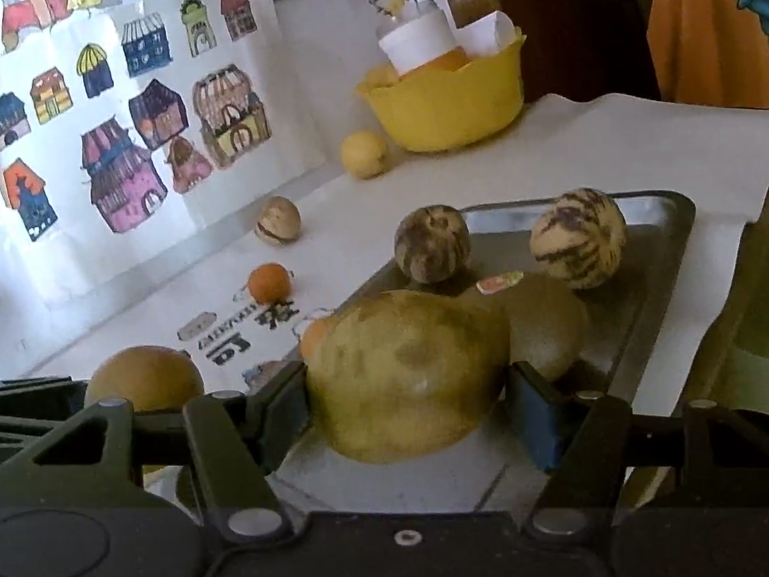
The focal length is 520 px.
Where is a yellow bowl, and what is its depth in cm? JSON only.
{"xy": [435, 108], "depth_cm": 52.6}
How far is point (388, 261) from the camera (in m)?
0.377
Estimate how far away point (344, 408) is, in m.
0.113
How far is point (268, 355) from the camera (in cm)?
34.0
